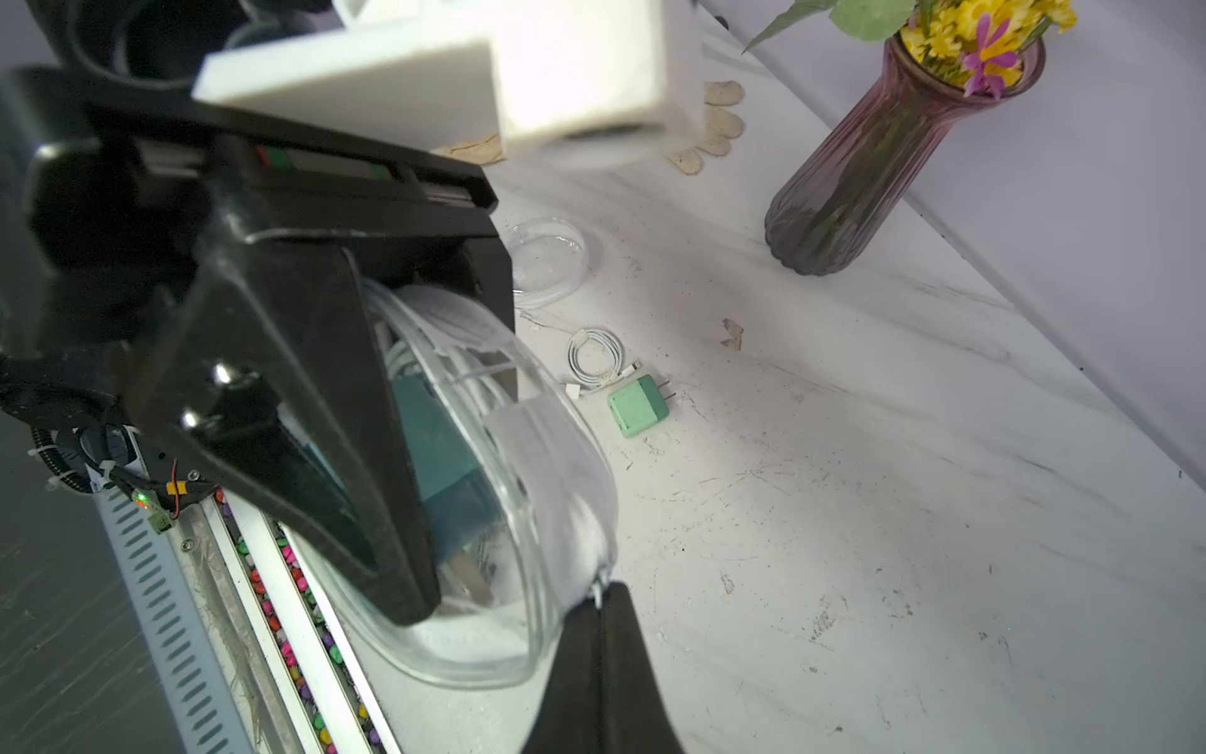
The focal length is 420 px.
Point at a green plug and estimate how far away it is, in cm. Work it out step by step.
Pixel: (638, 404)
Edge pixels: (615, 419), (660, 393)
Size in pixels = √((660 − 615)² + (419 − 393)²) = 52 px
Actual size ≈ 4.8 cm
Depth = focal length × actual size ÷ size in pixels = 420 × 4.8 ÷ 52 = 38.8 cm
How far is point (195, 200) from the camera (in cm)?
7.6
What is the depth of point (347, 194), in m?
0.092
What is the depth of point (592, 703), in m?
0.065
